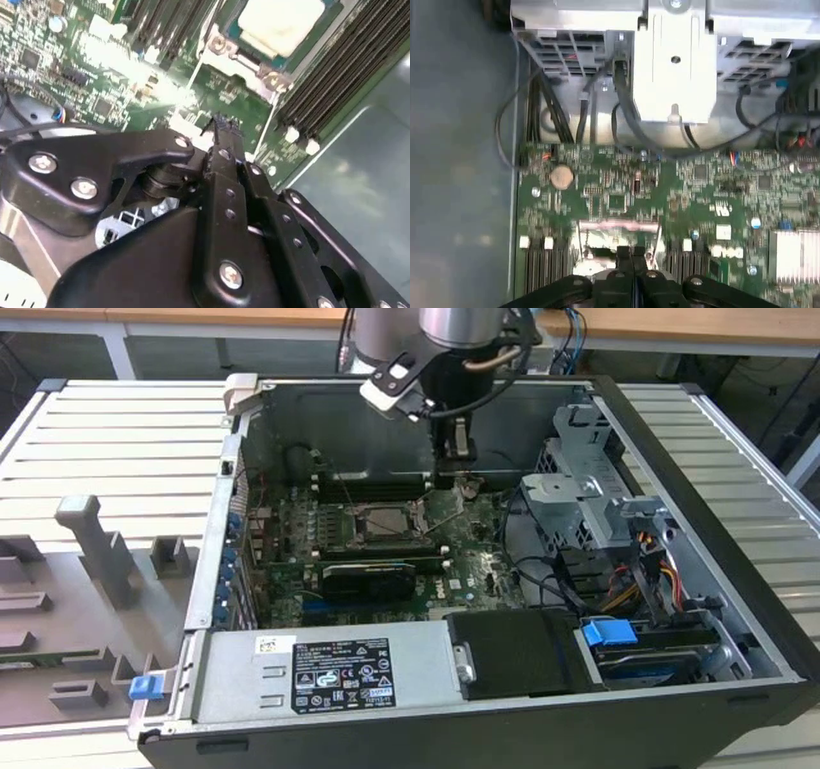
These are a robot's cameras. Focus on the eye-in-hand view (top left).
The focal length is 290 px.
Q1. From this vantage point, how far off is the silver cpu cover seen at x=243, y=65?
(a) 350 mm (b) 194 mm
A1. b

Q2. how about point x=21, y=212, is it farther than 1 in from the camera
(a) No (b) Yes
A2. b

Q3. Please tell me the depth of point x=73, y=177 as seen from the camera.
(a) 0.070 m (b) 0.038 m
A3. a

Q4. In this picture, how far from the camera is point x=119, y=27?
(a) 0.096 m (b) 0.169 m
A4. b

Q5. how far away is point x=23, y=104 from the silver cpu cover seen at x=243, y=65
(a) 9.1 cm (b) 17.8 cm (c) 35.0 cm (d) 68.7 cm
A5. b

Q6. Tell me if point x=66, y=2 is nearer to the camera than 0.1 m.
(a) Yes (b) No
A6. b

